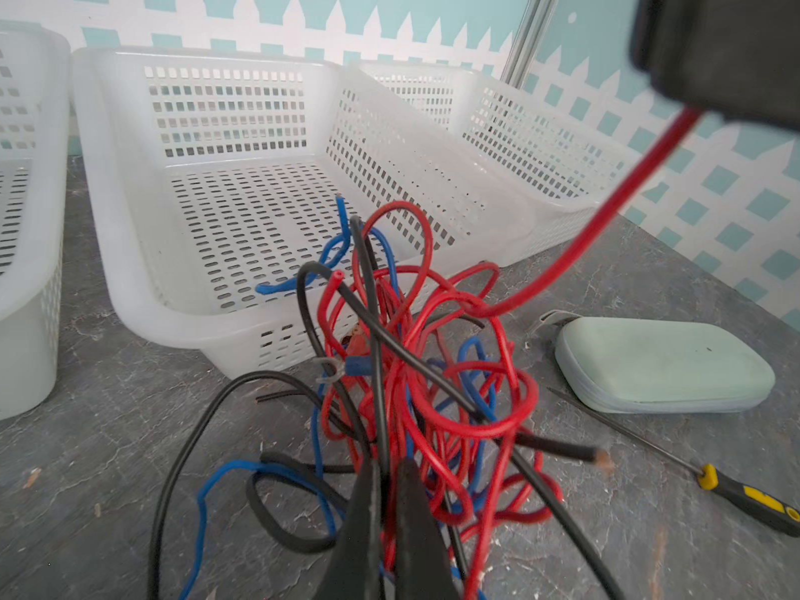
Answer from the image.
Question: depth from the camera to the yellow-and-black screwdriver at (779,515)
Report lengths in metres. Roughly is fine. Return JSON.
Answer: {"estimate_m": 0.23}

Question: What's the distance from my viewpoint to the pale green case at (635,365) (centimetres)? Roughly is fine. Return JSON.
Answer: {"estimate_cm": 26}

